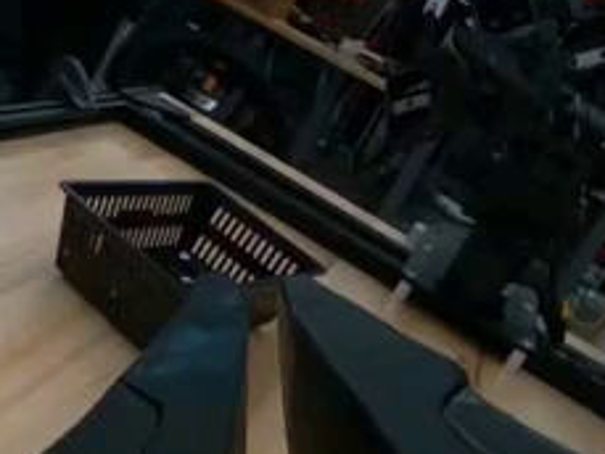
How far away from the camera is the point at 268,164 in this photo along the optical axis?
0.905 metres

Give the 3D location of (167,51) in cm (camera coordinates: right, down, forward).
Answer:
(-48.0, -62.1, 296.3)

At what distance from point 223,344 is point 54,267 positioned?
437 mm

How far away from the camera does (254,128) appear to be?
10.290 ft

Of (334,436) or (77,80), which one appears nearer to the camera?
(334,436)

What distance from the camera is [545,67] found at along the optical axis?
578 millimetres

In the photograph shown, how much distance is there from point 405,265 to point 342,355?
27.57 inches

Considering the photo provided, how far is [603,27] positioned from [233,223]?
0.277 meters

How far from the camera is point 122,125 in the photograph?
80.6 cm

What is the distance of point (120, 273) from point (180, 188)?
126 mm

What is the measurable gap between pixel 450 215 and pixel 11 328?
0.482m

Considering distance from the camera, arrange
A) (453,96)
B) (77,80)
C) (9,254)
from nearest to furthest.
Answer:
(9,254) → (453,96) → (77,80)

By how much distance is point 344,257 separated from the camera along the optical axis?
0.799 metres

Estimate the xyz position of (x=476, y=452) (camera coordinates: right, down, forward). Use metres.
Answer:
(0.013, 0.017, 0.066)

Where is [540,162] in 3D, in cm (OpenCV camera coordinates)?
(18.2, -5.2, 69.3)

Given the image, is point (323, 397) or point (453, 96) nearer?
point (323, 397)

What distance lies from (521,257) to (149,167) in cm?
32.5

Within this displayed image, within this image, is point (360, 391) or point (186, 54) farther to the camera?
point (186, 54)

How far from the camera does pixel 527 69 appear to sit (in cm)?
57.9

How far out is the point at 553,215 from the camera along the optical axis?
713mm

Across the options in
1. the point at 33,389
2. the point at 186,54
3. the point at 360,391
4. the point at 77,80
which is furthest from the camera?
the point at 186,54

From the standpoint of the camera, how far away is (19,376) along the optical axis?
39.5 centimetres

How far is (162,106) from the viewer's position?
2.885 ft
